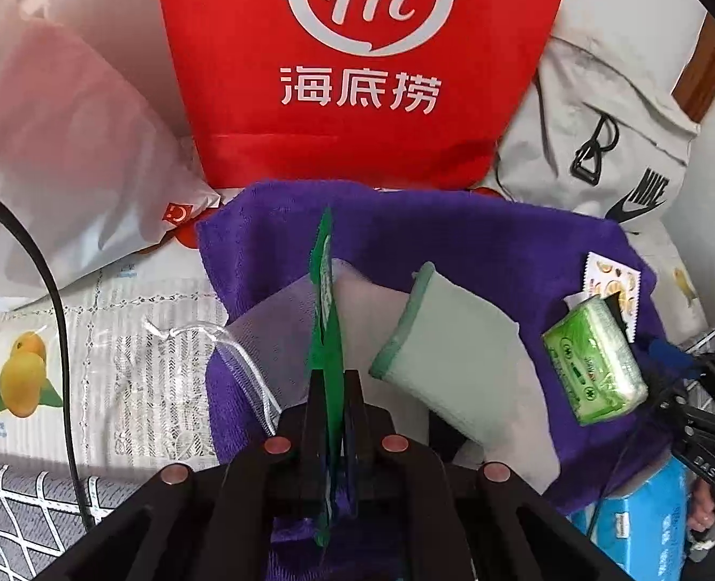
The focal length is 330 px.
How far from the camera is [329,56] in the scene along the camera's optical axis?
148mm

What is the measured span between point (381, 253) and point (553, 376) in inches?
5.82

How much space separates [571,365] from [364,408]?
6.25 inches

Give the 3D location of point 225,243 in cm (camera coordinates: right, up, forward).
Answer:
(-7.8, 2.8, 18.2)

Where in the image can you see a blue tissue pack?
[643, 528]

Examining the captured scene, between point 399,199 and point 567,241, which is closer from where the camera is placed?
point 399,199

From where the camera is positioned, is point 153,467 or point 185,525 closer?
point 185,525

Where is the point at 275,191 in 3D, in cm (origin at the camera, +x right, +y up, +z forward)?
(-5.0, 6.1, 19.1)

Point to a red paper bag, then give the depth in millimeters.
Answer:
(364, 47), 145 millimeters

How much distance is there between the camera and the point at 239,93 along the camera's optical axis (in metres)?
0.164

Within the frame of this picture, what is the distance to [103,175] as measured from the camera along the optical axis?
135 millimetres

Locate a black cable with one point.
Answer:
[54, 298]

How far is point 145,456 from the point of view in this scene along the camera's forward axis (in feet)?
0.461

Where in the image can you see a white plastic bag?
(48, 154)

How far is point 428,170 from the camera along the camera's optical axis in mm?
231

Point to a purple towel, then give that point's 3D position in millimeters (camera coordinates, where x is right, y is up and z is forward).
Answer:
[471,240], at (83, 36, 227)

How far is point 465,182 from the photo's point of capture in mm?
246

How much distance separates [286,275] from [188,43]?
0.153 meters

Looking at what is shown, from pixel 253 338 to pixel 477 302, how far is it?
10.3 centimetres

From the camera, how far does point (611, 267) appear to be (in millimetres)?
227

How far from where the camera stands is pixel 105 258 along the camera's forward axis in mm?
163

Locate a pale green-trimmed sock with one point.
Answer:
(444,347)

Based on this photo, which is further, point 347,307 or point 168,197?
point 168,197
